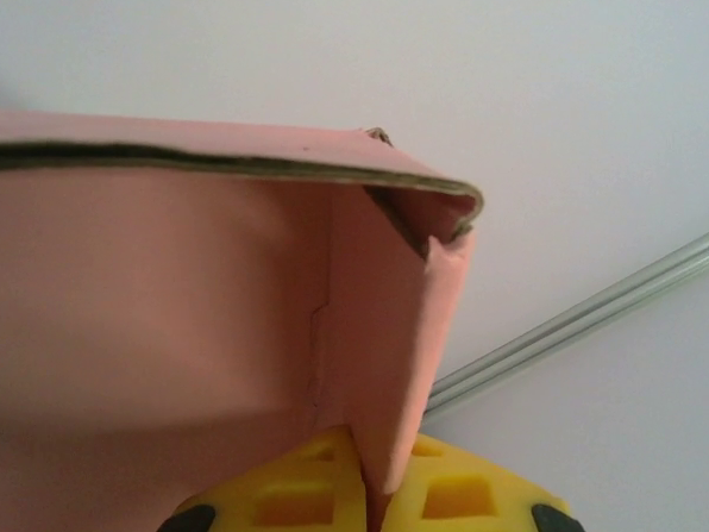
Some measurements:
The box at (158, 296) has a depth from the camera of 10 cm.
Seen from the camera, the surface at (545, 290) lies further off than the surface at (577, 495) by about 9 cm.
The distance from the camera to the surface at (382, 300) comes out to 7 cm.
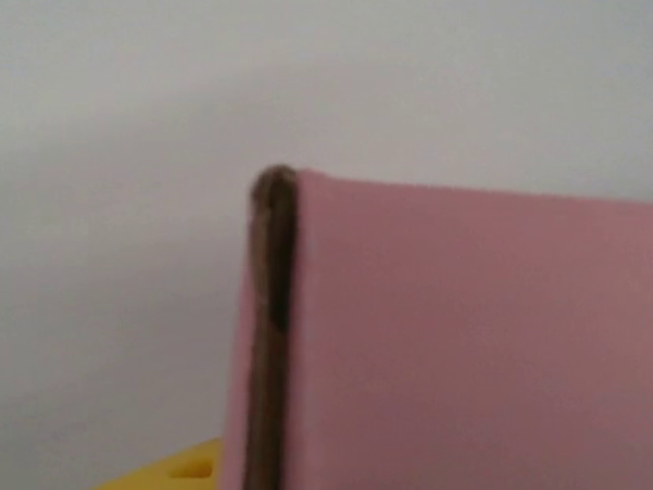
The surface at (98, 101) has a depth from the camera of 18 cm.
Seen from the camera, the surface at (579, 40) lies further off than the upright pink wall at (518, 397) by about 18 cm.
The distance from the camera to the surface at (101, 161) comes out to 17 cm.
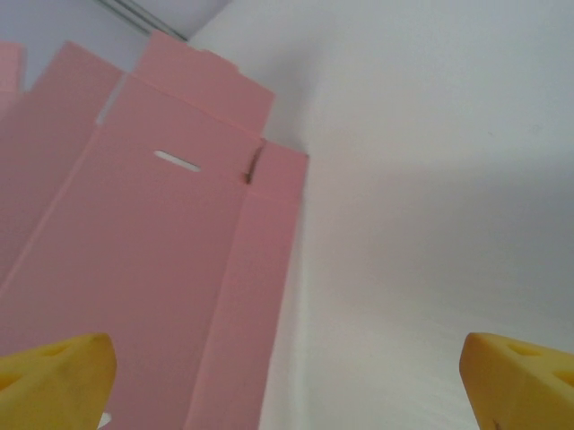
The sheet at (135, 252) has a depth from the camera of 20 cm.
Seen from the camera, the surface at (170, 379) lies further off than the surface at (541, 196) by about 5 cm.
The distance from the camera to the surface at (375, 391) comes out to 16 cm.
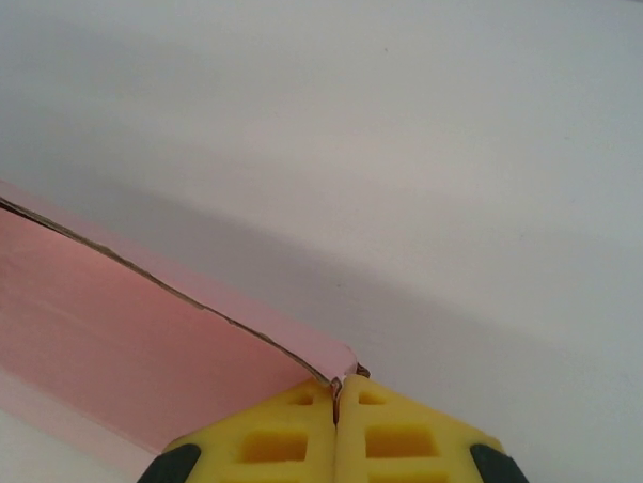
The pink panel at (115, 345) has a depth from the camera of 21 cm.
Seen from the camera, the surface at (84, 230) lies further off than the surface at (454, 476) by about 19 cm.
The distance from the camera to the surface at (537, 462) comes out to 19 cm.
